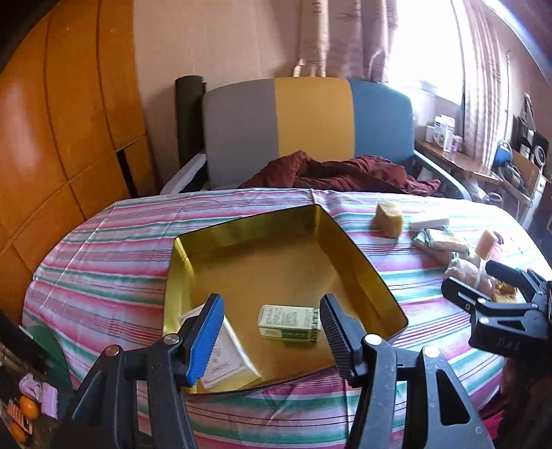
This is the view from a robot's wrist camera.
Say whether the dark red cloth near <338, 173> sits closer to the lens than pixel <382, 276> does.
no

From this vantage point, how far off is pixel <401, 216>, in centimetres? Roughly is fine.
Around 35 centimetres.

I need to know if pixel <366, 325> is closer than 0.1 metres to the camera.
no

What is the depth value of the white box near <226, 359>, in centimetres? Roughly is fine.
That's 18 centimetres.

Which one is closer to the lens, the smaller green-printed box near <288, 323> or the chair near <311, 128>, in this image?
The smaller green-printed box is closer to the camera.

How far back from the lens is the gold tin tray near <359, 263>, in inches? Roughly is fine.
About 11 inches.

